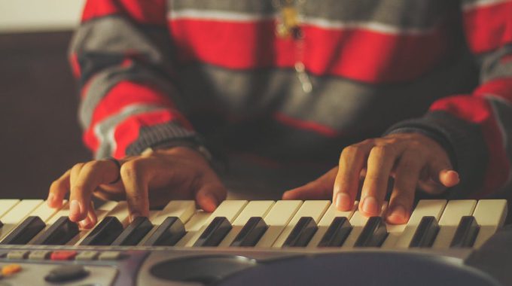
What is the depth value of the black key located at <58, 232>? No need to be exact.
95 cm.
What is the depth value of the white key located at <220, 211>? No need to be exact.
98 cm.
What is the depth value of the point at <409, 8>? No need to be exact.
134 cm.
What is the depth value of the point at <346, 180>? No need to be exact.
97 cm.
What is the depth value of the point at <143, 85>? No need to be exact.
135 cm.
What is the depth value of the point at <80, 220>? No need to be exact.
98 cm.
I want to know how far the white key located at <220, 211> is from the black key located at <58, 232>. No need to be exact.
13 cm.
